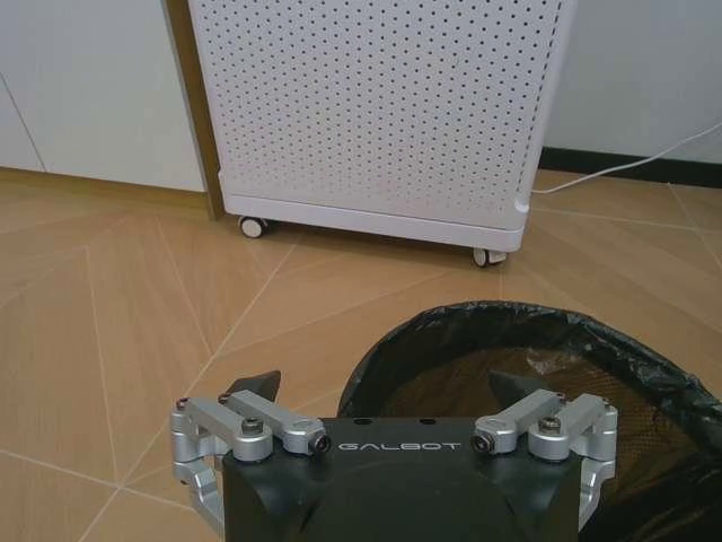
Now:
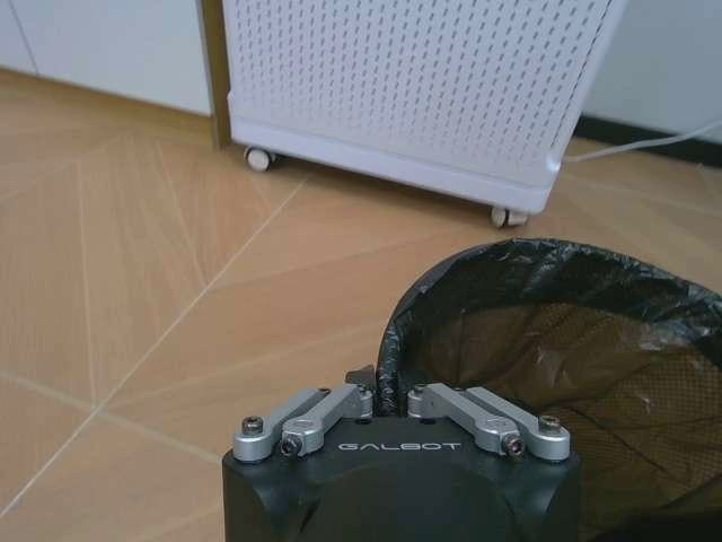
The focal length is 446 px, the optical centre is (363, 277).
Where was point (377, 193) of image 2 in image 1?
[364, 247]
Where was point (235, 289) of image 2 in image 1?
[239, 355]
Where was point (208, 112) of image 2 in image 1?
[201, 189]
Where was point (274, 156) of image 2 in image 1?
[266, 222]
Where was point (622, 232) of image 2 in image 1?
[598, 257]
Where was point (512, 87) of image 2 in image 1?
[473, 144]
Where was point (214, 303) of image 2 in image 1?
[221, 370]
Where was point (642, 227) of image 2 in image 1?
[618, 251]
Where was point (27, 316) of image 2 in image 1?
[50, 402]
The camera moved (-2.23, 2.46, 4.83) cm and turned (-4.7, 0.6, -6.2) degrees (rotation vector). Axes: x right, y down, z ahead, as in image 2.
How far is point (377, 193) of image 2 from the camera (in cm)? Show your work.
Match in image 1: (364, 247)
Lens distortion: small
With the camera's turn undone = (364, 247) rotated by (4.7, -0.6, 6.2) degrees = (365, 210)
Parallax in y = 210 − 193 = 17 px
Pixels from centre = 210 − 277 = -67 px
Depth = (focal length × move down − pixels from centre × move ahead) ÷ parallax = (446 × 2.46 − (-67) × 4.83) ÷ 17 = (1097.16 − (-323.61)) ÷ 17 = 1420.77 ÷ 17 = 83.6 cm
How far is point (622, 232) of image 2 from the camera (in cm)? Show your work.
Match in image 1: (598, 257)
Lens distortion: small
With the camera's turn undone = (598, 257) rotated by (4.7, -0.6, 6.2) degrees = (596, 246)
Parallax in x = 596 − 622 = -26 px
Pixels from centre = 596 − 363 = 233 px
Depth = (focal length × move right − pixels from centre × move ahead) ÷ parallax = (446 × (-2.23) − 233 × 4.83) ÷ (-26) = (-994.58 − 1125.39) ÷ (-26) = -2119.97 ÷ (-26) = 81.5 cm
